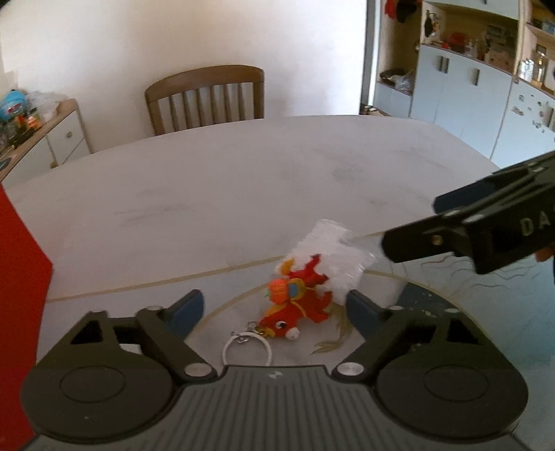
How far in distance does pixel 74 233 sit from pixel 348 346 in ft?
0.904

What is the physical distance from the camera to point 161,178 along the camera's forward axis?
0.918ft

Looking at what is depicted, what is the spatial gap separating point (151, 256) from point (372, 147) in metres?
0.303

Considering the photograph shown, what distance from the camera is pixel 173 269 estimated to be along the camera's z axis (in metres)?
0.185

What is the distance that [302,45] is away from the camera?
865mm

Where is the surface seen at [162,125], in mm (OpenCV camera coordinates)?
(-415, -388, 834)

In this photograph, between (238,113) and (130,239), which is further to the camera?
(238,113)

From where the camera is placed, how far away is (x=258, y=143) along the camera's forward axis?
33.2 centimetres

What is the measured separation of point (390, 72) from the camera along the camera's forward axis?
2237 millimetres

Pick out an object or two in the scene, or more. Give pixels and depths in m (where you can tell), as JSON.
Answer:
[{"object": "white ring", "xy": [247, 350]}, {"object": "blue patterned mat", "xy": [486, 295], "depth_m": 0.155}, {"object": "clear crinkled plastic bag", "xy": [334, 258]}]

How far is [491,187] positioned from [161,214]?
0.283 m

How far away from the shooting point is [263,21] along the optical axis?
0.756 metres

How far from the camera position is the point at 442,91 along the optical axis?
5.197ft

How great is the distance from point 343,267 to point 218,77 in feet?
2.964

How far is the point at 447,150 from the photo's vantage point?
1.124ft

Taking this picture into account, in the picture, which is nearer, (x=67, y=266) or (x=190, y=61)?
(x=67, y=266)

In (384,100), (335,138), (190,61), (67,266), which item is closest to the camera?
(67,266)

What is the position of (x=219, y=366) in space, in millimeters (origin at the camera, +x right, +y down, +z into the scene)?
(-32, 77, 133)
